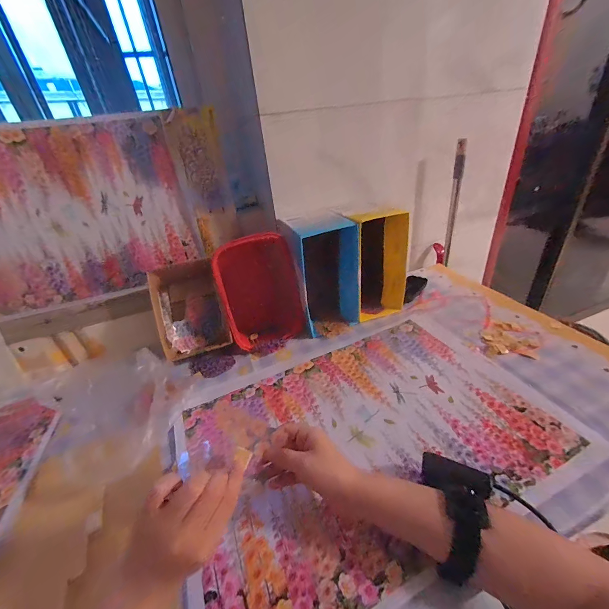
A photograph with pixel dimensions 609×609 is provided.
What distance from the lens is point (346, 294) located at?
62.9cm

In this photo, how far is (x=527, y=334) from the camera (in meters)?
0.557

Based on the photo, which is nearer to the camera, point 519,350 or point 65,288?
point 519,350

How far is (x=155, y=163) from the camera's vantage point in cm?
60.5

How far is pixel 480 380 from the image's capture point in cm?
46.9

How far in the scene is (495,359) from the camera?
509mm

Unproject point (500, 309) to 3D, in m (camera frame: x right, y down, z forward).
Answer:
(0.427, 0.011, 0.634)

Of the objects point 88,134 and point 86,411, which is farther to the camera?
point 88,134

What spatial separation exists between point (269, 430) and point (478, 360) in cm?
38.5

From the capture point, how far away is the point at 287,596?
10.99 inches

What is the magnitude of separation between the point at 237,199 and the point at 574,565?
2.445ft

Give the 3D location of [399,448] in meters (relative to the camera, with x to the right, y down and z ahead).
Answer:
(0.128, 0.194, 0.392)

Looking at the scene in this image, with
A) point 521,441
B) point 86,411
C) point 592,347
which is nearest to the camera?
point 521,441

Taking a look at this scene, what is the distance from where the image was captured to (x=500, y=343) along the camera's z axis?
539 millimetres

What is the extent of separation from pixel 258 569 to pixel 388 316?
49.3 cm

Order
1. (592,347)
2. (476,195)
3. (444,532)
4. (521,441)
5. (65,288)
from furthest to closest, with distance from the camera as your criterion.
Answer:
(476,195), (65,288), (592,347), (521,441), (444,532)

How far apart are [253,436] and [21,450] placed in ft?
1.238

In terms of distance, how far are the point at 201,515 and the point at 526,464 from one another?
377 millimetres

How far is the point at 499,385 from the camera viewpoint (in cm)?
45.5

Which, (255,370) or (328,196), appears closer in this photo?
(255,370)

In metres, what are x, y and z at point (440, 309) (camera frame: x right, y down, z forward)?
(0.308, 0.011, 0.657)

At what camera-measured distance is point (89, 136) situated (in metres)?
0.566

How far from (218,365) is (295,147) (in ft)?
1.517
